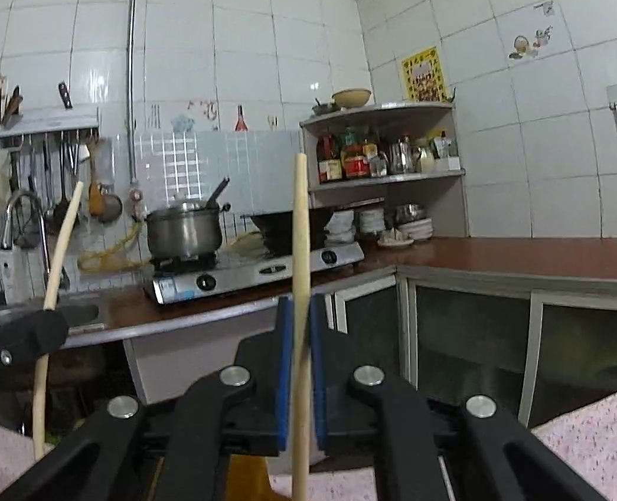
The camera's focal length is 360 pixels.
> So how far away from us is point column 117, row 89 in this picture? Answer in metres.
1.209 metres
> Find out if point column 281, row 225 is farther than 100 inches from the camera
no
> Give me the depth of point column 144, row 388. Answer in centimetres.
83.5 centimetres
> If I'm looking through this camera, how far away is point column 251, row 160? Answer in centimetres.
156.7 centimetres
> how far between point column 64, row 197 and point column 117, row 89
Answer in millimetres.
509 millimetres
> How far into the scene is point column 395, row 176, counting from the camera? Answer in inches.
59.0 inches
